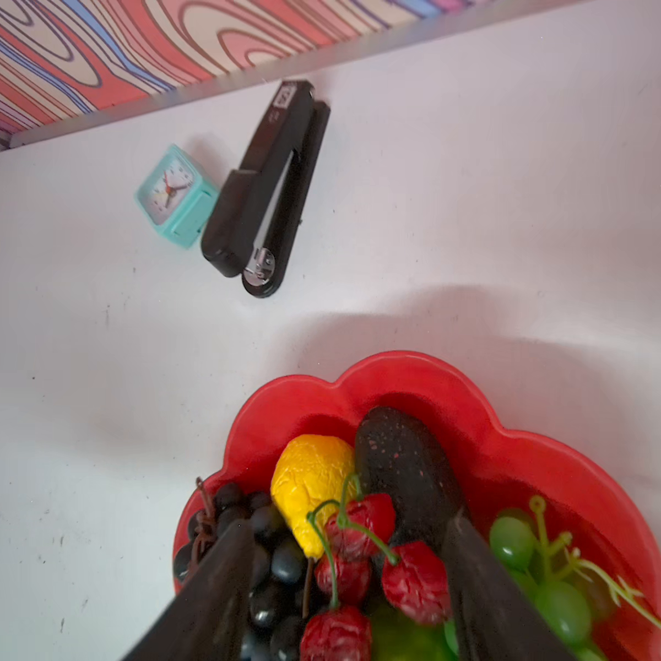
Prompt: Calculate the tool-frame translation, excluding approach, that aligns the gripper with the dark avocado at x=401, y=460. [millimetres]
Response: Aligning the claw with the dark avocado at x=401, y=460 in gripper coordinates takes 26 mm to the right and 46 mm down.

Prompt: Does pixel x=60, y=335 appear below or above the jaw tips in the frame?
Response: In the frame, pixel x=60, y=335 is above the jaw tips.

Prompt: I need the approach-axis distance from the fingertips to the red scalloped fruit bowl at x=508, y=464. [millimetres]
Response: Still 72 mm.

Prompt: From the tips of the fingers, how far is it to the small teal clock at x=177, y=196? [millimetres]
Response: Estimated at 302 mm.

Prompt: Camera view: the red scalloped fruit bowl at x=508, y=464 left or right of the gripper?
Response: The red scalloped fruit bowl at x=508, y=464? right.

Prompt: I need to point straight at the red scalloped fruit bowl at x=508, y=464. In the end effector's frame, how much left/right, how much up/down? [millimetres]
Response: It's 79 mm to the right and 50 mm down in the gripper's frame.

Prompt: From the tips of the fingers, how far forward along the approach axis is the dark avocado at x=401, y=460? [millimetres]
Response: Approximately 72 mm.

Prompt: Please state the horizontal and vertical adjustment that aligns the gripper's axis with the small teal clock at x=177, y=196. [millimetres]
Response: The in-plane displacement from the gripper axis to the small teal clock at x=177, y=196 amounts to 141 mm to the left and 41 mm up.

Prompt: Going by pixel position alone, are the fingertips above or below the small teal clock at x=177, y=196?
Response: In the image, the fingertips are below the small teal clock at x=177, y=196.

